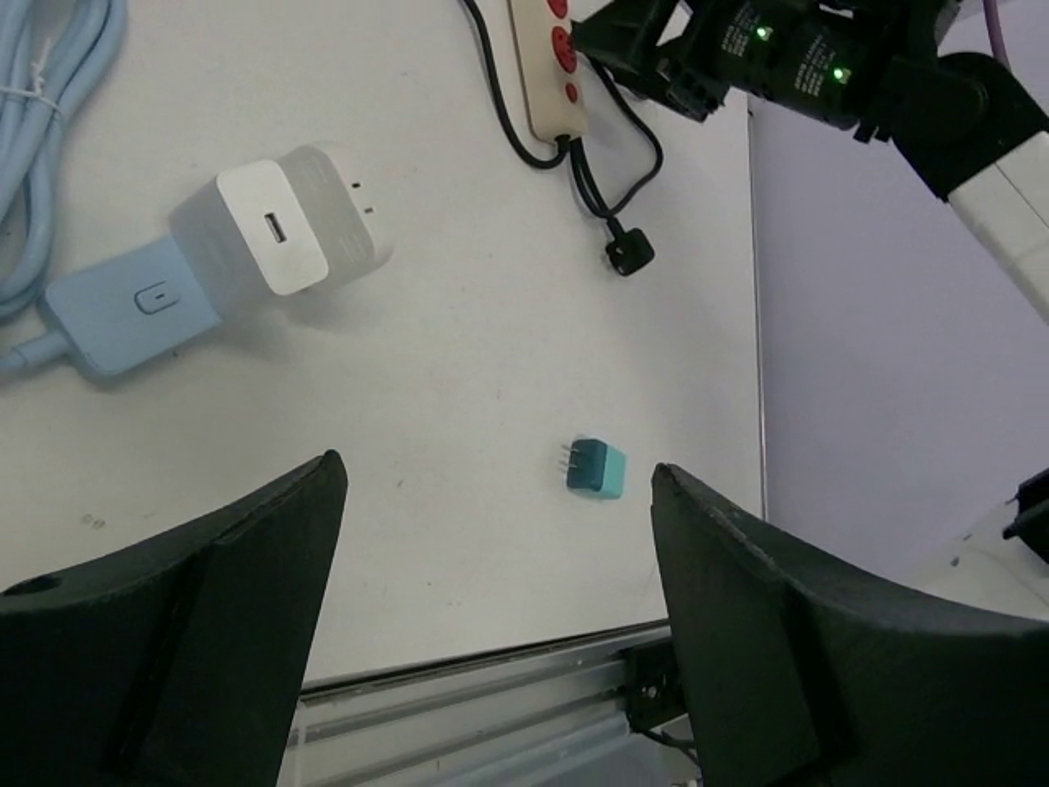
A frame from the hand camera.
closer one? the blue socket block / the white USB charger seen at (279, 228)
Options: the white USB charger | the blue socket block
the white USB charger
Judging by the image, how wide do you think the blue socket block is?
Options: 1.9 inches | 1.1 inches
1.9 inches
